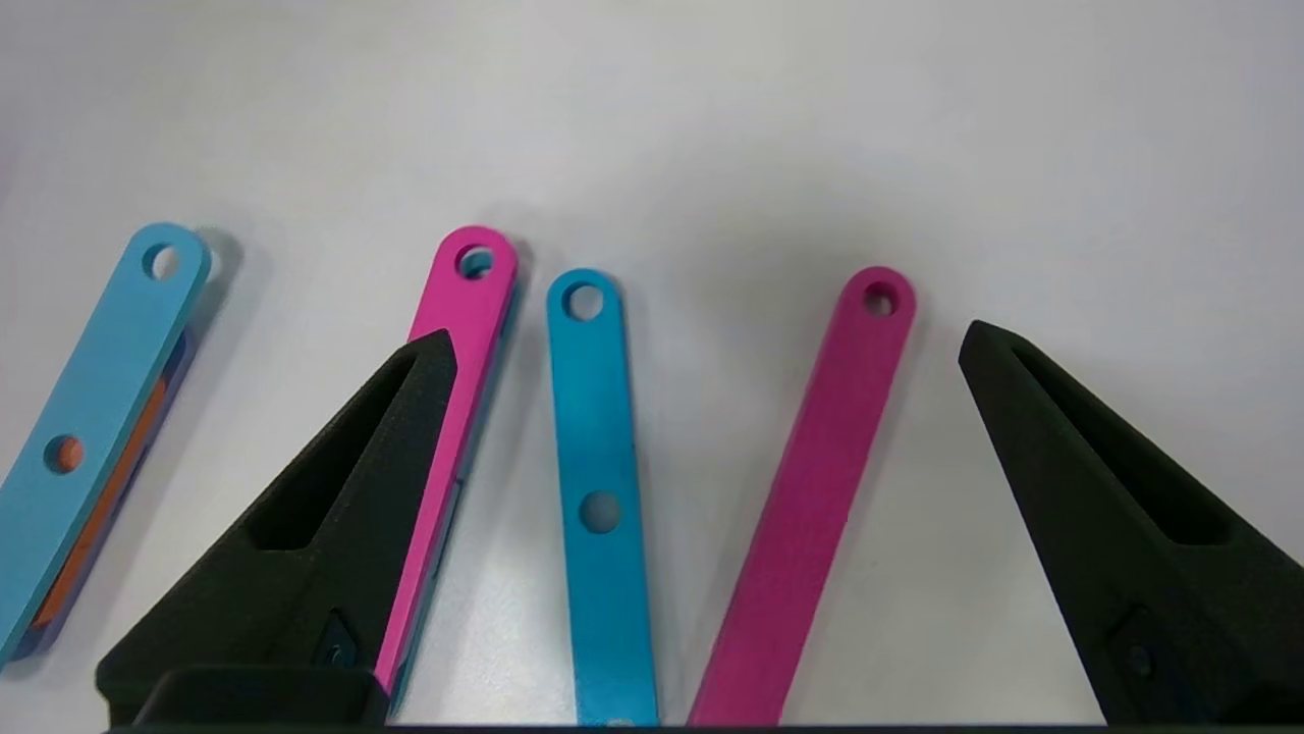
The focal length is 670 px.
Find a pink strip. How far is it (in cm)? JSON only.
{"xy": [816, 490], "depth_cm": 15.3}
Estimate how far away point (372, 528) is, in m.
0.09
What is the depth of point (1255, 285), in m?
0.17
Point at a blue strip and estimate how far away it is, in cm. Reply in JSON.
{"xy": [595, 490], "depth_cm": 15.5}
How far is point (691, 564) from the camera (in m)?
0.16
